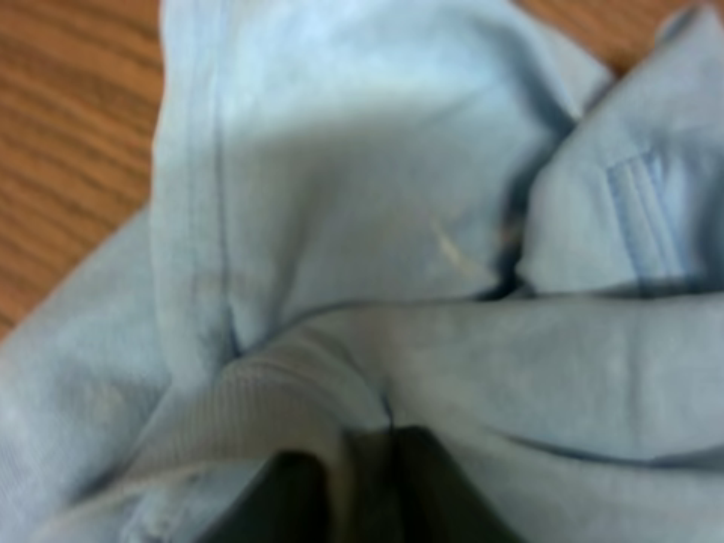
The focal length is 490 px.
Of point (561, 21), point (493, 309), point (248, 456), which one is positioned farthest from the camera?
point (561, 21)

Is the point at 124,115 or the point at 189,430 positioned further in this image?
the point at 124,115

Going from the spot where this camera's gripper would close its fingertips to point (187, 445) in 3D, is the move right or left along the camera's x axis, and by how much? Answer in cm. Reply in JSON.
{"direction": "left", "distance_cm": 3.2}

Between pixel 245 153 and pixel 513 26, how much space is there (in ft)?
0.226

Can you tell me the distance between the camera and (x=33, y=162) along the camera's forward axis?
5.07 inches

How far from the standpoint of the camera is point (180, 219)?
0.113 meters

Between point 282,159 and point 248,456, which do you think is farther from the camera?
point 282,159

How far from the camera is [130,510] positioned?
0.093 metres

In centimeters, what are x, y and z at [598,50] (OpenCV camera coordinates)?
(6.2, -5.8, 12.8)

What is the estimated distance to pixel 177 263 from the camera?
0.363 feet

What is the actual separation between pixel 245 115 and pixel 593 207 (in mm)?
83

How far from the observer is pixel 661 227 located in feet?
0.360

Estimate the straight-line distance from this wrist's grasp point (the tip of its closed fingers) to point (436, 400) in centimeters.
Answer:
2.0

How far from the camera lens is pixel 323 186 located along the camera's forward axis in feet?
0.379

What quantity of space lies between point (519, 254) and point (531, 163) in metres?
0.023

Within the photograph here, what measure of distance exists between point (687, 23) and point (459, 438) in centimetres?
11.9

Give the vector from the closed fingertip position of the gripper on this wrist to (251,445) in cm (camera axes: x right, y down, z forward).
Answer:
(-1.9, -0.3, -0.7)

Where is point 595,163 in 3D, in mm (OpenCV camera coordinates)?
(53, -25, 111)

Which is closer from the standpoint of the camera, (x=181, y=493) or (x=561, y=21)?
(x=181, y=493)

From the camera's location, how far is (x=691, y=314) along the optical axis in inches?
4.15

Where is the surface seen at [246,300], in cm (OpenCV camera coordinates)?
(-2.6, 0.7, 10.9)

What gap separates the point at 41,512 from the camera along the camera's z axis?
0.341 ft

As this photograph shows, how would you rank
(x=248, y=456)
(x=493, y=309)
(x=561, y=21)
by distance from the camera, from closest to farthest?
(x=248, y=456)
(x=493, y=309)
(x=561, y=21)

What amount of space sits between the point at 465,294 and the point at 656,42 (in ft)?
0.285

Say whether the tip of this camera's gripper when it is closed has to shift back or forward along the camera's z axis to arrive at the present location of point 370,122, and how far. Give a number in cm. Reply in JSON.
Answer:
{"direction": "forward", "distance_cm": 2.2}

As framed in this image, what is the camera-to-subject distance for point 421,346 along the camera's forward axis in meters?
0.106

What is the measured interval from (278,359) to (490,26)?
9.0 centimetres
